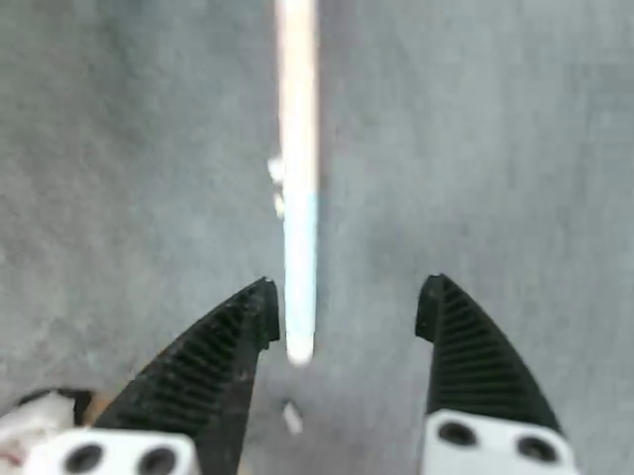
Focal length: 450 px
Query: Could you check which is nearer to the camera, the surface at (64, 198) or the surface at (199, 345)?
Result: The surface at (199, 345).
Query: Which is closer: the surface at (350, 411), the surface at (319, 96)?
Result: The surface at (319, 96).
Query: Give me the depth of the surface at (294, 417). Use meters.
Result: About 0.196 m.
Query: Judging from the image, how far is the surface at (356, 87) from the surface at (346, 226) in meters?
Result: About 0.050 m.
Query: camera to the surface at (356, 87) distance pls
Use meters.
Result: About 0.154 m.
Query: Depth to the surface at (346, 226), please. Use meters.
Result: About 0.170 m.
